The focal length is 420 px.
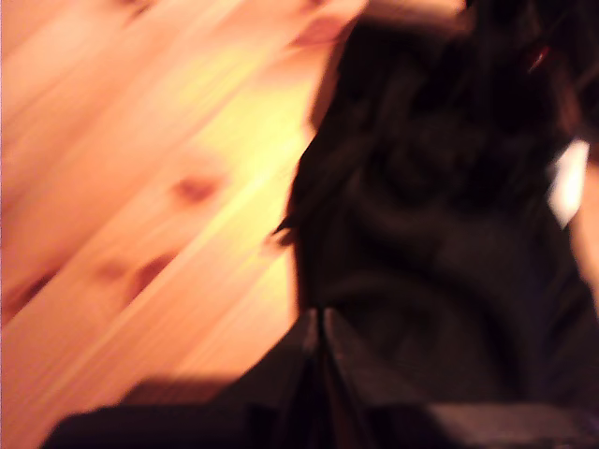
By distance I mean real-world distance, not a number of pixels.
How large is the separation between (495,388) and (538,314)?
42 mm

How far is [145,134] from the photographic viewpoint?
279mm

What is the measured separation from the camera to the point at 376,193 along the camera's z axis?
232 millimetres

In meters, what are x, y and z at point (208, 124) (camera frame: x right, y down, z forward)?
(-0.067, -0.071, 0.278)

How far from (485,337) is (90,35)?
319 mm

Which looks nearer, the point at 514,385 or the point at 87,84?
the point at 514,385

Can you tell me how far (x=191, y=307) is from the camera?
254 mm

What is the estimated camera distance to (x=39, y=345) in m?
0.255

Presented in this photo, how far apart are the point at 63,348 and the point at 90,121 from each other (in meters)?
0.147

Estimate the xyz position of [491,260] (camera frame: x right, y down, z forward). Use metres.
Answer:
(0.090, 0.014, 0.212)

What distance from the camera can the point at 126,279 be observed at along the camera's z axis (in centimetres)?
26.0

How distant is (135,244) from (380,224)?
0.152 meters

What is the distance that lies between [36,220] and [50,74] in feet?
0.345

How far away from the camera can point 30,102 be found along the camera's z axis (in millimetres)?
292

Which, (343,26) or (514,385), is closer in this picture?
(514,385)

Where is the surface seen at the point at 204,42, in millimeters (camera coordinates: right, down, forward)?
(-72, -130, 290)

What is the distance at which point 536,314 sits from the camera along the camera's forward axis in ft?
0.674

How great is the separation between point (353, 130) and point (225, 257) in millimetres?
109

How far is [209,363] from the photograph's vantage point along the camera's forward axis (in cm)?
24.7

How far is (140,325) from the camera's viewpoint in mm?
254
